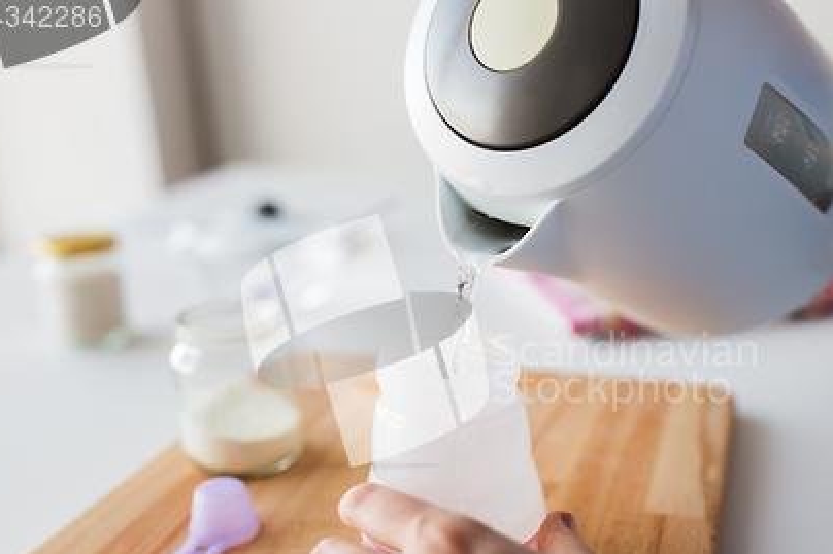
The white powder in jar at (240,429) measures 68 mm across.
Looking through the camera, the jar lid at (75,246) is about 874 mm away.
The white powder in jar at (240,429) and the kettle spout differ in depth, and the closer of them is the kettle spout.
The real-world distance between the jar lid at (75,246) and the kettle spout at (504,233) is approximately 407 mm.
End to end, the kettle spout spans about 67 mm.
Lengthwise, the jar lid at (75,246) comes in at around 57 mm.
